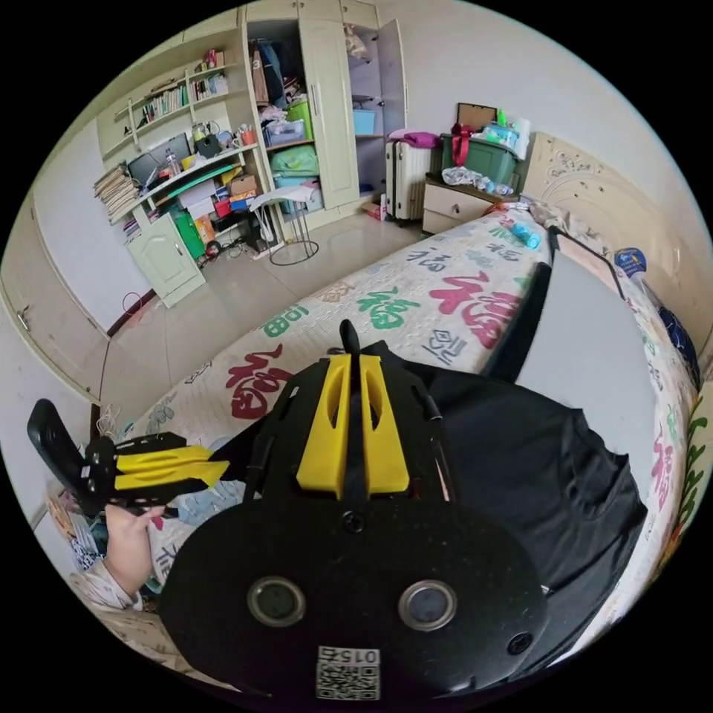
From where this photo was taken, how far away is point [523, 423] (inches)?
8.5 inches

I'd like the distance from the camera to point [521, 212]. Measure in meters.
0.705 meters

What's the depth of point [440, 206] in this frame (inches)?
39.8 inches

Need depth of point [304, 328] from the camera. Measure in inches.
13.4 inches

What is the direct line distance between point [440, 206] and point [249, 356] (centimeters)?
133.9 centimeters

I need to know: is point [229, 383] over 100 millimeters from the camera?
yes

